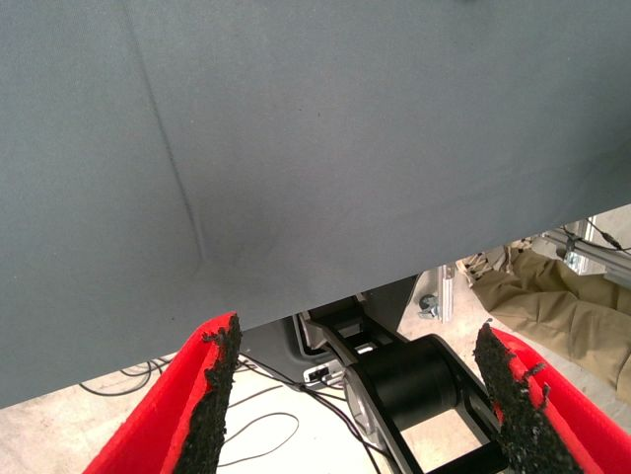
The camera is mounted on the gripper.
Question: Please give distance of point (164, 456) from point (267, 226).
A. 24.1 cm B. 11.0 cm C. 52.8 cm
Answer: A

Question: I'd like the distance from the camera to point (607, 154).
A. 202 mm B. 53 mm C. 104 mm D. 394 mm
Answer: D

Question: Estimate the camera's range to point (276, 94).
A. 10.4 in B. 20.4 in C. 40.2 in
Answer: A

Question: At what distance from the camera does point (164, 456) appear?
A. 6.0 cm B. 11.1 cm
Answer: A

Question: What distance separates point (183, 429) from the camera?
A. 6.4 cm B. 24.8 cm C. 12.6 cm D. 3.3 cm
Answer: A

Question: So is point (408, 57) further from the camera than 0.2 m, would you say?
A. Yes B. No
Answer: A

